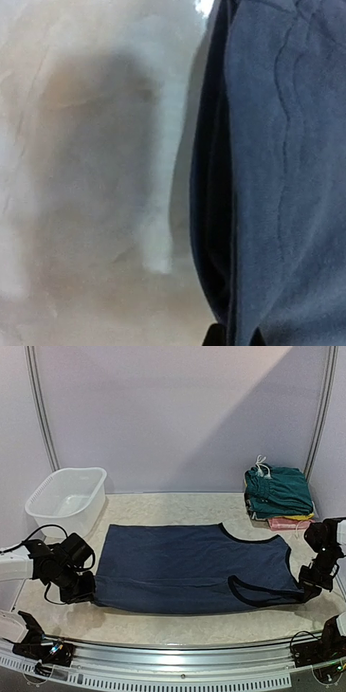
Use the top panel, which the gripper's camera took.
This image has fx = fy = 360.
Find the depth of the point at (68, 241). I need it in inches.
4.9 inches.

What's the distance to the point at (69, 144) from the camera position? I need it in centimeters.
11.4 centimeters.

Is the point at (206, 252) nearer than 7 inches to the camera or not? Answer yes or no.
Yes.

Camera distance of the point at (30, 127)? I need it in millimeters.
112 millimeters.

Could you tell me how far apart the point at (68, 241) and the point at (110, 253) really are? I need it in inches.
0.6 inches.

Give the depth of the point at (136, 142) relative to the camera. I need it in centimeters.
11.5 centimeters.

